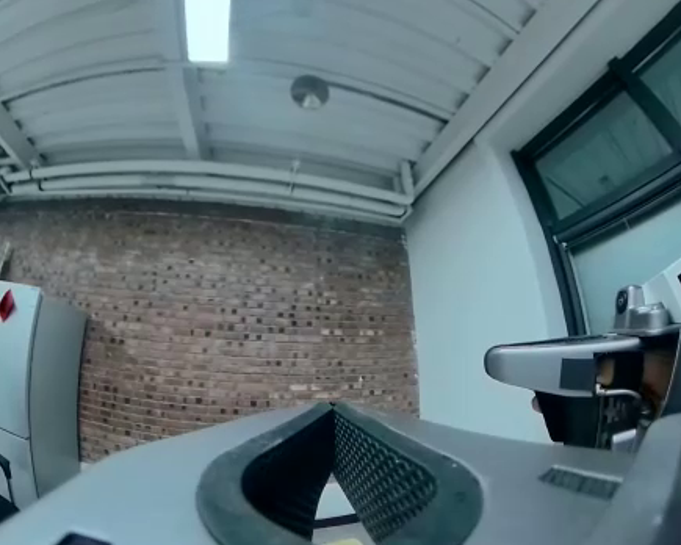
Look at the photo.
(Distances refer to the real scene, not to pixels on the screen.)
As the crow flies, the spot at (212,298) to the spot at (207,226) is 59cm.
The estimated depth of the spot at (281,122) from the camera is 153cm.
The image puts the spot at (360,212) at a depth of 200cm.
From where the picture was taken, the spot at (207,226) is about 169cm away.
